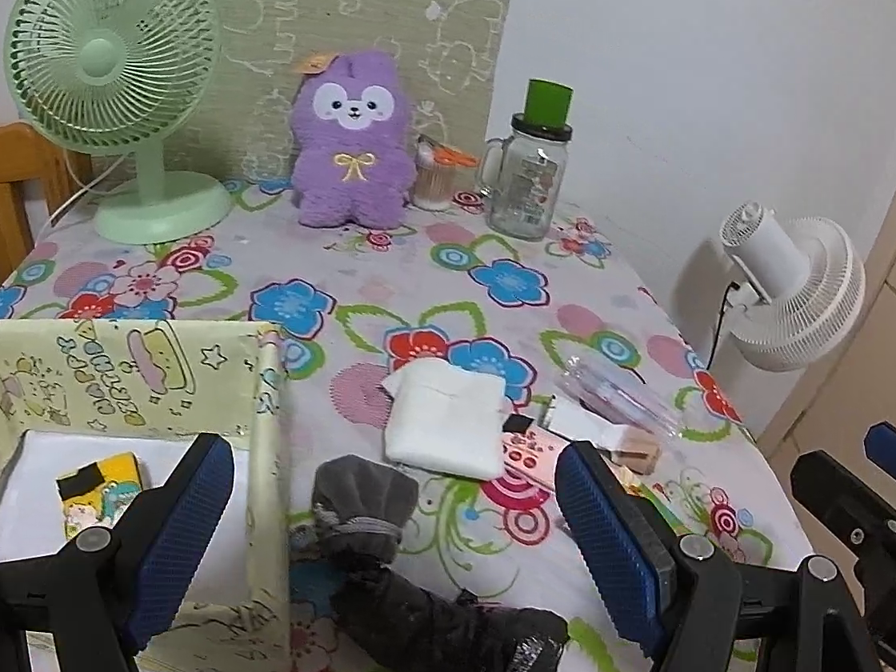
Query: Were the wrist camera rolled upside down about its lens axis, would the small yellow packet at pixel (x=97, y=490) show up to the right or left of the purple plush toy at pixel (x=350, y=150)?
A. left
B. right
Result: B
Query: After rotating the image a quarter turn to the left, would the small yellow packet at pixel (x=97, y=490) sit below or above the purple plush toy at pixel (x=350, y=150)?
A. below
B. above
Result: A
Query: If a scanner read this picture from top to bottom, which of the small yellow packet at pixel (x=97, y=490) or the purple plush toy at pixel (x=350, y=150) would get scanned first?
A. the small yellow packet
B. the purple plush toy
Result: B
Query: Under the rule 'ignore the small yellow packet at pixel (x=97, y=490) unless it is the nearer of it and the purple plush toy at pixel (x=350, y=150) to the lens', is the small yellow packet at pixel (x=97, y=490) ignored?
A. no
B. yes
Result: A
